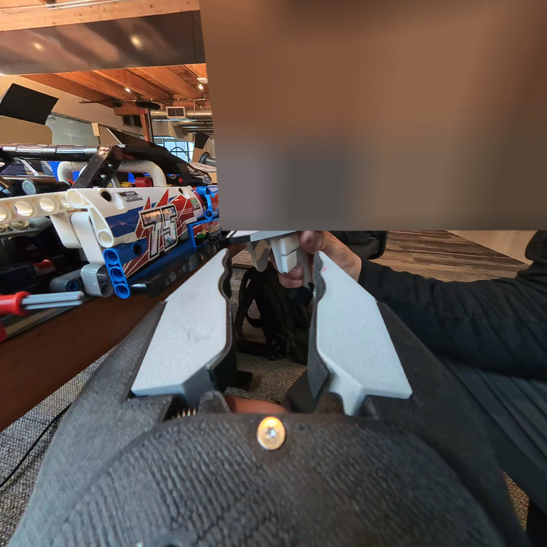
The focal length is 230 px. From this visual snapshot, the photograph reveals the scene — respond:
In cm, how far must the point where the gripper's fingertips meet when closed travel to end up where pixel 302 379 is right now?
54.0

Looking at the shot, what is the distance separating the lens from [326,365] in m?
0.068

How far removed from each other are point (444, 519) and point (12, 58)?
7.303 meters

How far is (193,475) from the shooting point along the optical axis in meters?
0.044

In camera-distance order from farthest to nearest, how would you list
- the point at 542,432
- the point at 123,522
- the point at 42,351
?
the point at 542,432 > the point at 42,351 > the point at 123,522

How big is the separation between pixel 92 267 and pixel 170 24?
17.163 ft

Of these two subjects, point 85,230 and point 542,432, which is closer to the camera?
point 85,230

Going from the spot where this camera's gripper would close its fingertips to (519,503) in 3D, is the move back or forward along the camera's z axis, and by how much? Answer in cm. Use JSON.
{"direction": "forward", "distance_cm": 41.1}

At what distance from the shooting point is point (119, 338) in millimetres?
127

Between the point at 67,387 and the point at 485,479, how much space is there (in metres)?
1.194

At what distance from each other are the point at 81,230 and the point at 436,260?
10.235 feet

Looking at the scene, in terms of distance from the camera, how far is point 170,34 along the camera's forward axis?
3.502 meters

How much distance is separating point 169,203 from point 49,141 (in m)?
2.395

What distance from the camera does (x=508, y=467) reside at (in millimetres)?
238

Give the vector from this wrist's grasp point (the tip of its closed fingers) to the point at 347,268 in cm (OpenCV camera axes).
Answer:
(9.0, 0.9, 12.6)

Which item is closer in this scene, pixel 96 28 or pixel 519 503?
pixel 519 503

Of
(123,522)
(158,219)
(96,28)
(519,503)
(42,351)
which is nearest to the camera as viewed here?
(123,522)

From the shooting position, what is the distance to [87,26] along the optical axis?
3.668 meters

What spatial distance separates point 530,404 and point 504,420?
29 millimetres

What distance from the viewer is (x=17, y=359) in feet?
0.274

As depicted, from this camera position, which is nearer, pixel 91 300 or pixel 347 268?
pixel 91 300

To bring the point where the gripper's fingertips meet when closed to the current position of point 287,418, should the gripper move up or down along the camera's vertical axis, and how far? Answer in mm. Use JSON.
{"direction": "down", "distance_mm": 47}

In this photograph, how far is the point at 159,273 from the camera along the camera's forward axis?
11.2cm

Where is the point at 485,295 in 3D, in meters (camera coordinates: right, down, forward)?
(0.231, 0.024, 0.250)

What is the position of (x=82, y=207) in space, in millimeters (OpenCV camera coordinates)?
(-76, -26, 91)

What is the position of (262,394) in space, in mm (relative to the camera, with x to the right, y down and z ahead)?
(-42, 453, 861)

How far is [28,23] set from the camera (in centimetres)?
373.4
